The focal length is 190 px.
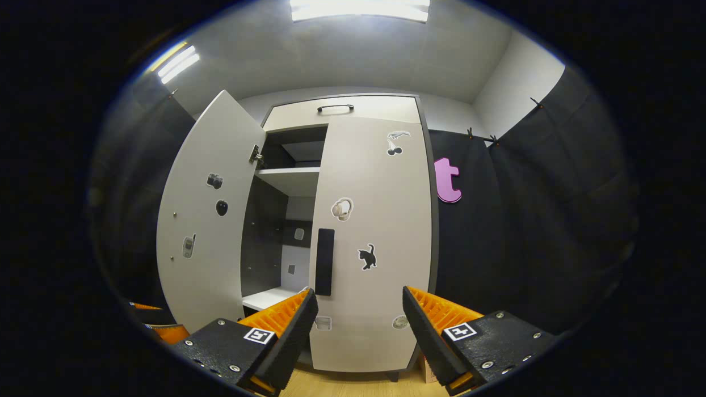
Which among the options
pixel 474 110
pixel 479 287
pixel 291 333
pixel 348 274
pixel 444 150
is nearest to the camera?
pixel 291 333

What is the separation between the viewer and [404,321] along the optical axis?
28.9 centimetres

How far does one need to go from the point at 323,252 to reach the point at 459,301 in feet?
2.51

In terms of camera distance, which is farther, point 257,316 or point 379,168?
point 379,168

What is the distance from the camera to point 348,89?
5.609 feet

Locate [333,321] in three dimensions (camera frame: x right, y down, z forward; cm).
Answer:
(-4.4, 29.8, 30.3)

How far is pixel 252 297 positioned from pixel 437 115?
211.1 centimetres

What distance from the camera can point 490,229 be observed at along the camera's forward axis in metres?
0.70

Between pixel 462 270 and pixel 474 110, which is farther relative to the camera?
pixel 474 110

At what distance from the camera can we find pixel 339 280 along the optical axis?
1.087ft

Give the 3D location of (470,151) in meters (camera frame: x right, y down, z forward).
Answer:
(0.698, -0.327, 0.883)

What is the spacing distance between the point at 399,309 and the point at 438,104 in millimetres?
2148

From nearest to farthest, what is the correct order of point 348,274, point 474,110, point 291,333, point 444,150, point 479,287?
point 291,333 < point 348,274 < point 479,287 < point 444,150 < point 474,110

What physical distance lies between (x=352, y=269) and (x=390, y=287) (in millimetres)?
90

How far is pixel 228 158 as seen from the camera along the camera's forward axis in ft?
1.20

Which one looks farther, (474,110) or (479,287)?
(474,110)

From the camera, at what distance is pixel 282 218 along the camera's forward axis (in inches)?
26.47

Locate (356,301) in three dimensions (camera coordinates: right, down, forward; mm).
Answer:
(5, 237, 314)

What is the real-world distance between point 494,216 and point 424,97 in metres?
1.71

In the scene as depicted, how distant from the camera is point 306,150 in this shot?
25.88 inches

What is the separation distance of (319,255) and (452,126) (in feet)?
6.05

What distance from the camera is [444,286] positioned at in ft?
2.18

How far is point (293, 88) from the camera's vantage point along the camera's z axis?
177.0 cm
